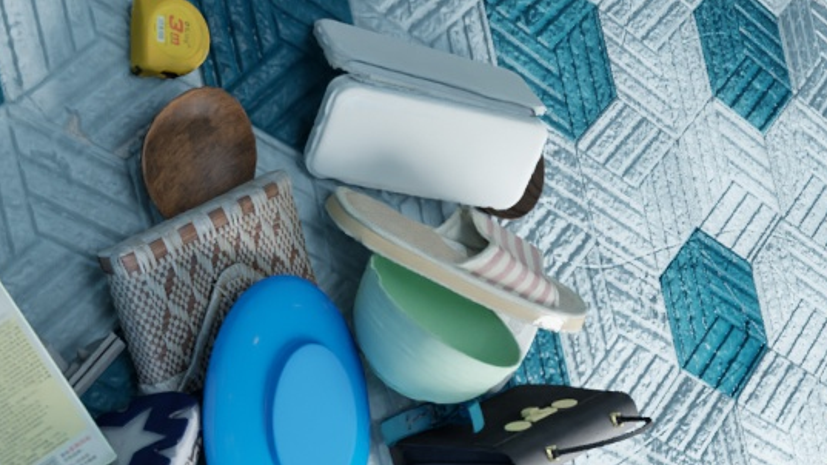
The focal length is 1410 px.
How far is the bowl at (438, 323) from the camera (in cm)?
116.6
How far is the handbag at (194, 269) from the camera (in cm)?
106.3
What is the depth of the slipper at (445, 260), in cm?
121.1
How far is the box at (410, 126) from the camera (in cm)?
121.9
